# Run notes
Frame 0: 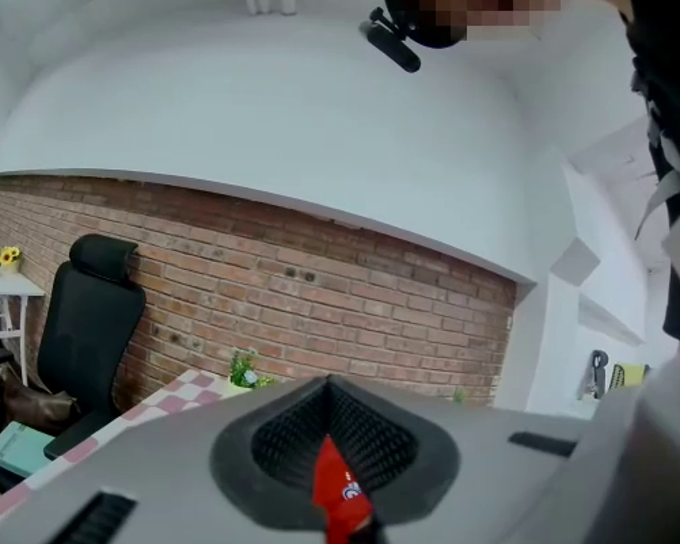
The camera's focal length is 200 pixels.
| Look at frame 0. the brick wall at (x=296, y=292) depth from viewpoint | 732 mm. |
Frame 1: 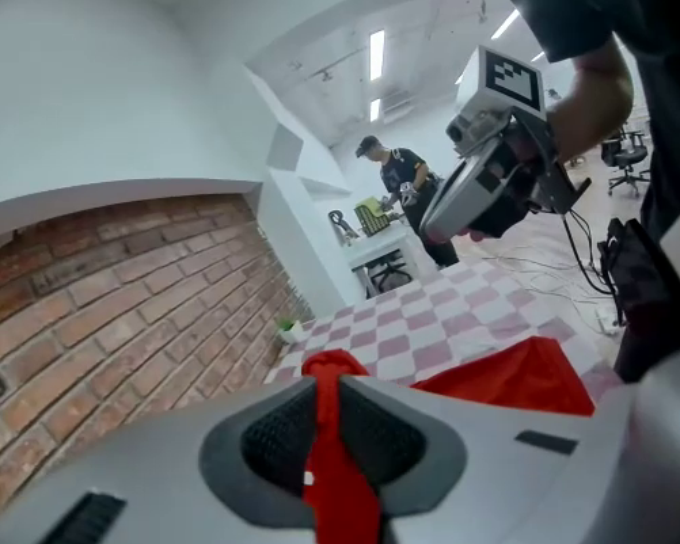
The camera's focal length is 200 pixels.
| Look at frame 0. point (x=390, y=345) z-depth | 776 mm. |
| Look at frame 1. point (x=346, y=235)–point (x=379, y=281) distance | 851 mm. |
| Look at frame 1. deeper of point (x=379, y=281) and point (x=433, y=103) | Point (x=433, y=103). |
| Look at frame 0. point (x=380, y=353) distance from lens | 765 mm. |
